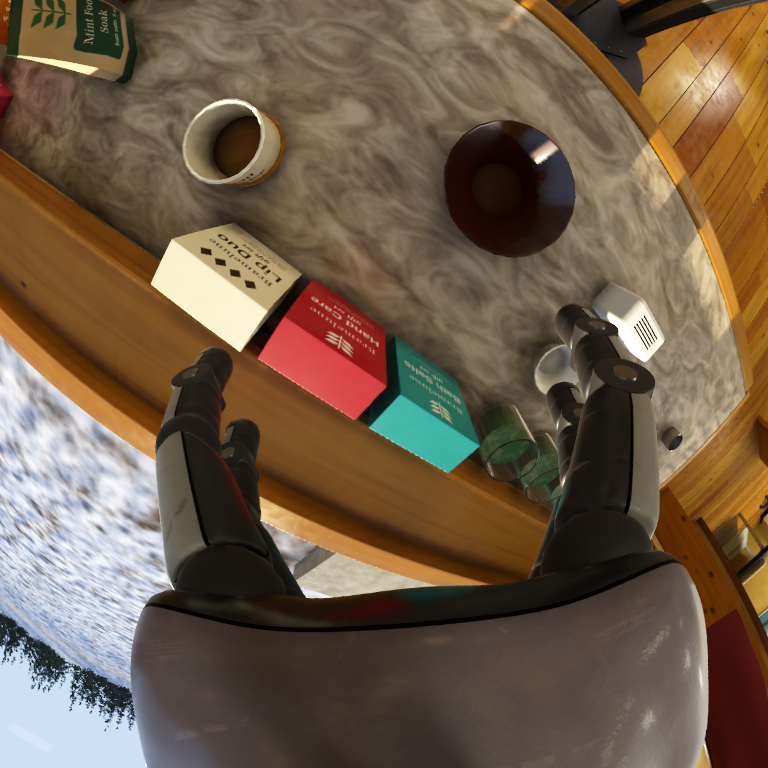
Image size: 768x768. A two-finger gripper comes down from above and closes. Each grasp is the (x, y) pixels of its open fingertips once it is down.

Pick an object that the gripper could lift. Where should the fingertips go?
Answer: [[528, 334], [550, 361]]

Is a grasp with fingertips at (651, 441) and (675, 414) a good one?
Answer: No

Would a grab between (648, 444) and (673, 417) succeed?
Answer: No

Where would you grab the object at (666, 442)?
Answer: [[655, 446], [679, 420]]

